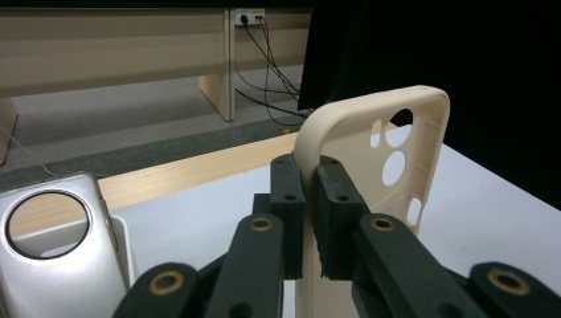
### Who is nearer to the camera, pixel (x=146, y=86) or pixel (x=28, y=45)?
Pixel (x=28, y=45)

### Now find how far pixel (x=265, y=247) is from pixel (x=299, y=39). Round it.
6 ft

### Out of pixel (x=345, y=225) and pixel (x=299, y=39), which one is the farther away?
Pixel (x=299, y=39)

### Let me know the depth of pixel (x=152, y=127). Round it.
6 ft

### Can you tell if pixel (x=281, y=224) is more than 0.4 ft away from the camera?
No

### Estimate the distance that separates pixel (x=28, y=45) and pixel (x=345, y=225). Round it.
5 ft

